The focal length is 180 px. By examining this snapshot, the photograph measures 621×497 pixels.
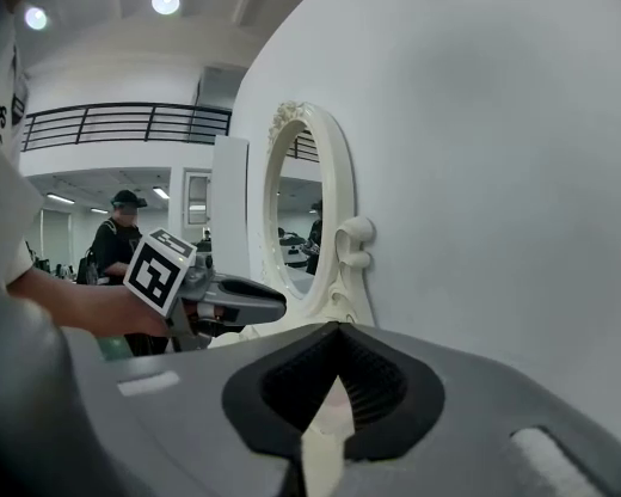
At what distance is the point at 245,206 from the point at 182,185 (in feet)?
7.407

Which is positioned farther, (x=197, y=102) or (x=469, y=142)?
(x=197, y=102)

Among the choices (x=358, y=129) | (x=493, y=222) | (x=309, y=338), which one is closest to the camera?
(x=309, y=338)

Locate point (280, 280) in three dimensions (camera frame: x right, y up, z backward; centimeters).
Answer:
(-11.7, -12.0, -68.9)

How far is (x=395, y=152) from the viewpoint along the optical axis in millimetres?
258

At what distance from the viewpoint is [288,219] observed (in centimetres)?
65.4

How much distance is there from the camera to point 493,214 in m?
0.147

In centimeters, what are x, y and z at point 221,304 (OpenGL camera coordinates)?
(-10.2, -6.3, -19.7)

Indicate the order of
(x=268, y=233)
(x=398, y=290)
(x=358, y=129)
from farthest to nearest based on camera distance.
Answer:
(x=268, y=233)
(x=358, y=129)
(x=398, y=290)

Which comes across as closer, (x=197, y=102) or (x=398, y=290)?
(x=398, y=290)

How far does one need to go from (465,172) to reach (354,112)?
27.6 cm

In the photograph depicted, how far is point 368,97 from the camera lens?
0.287 m

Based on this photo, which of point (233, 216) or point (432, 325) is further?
point (233, 216)

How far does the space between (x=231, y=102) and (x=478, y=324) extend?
15.798 ft

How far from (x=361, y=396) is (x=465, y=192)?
0.248 metres

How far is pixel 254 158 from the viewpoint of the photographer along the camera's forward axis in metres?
1.059

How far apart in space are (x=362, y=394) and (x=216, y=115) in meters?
4.270

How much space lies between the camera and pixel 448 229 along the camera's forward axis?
0.201 m

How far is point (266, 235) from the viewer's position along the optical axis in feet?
2.433

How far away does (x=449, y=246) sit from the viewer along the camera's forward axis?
0.202 m

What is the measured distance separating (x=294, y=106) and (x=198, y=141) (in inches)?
137.07

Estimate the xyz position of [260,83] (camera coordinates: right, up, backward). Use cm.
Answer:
(-41.6, 121.1, -104.6)

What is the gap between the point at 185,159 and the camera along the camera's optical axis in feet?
8.551
